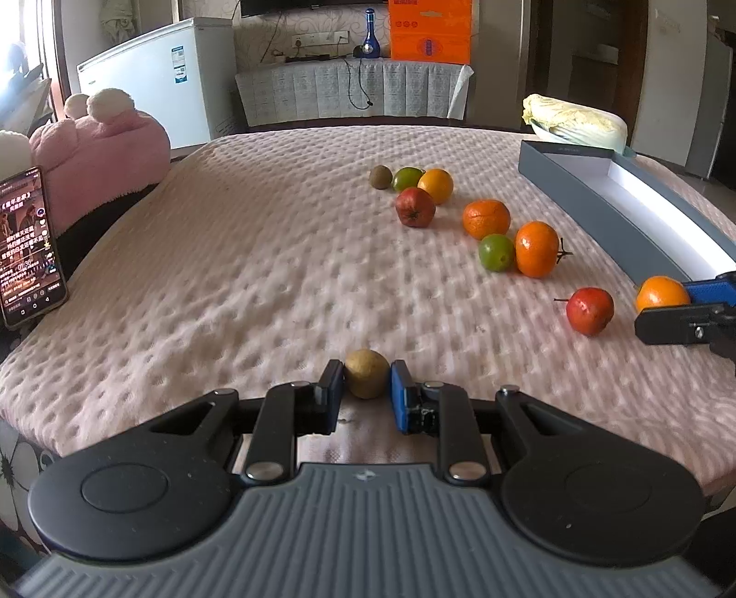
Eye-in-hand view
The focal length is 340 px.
What's the depth to the spot at pixel (295,187)?
1. 13.8 inches 2. 6.8 inches 3. 9.7 inches
-> 1
depth check: the spot at pixel (159,48) vs the spot at pixel (293,24), which is farther
1. the spot at pixel (293,24) 2. the spot at pixel (159,48)
-> 1
Work out which of the spot at pixel (353,314) and the spot at pixel (207,135) is closer to the camera.
1. the spot at pixel (207,135) 2. the spot at pixel (353,314)
-> 2
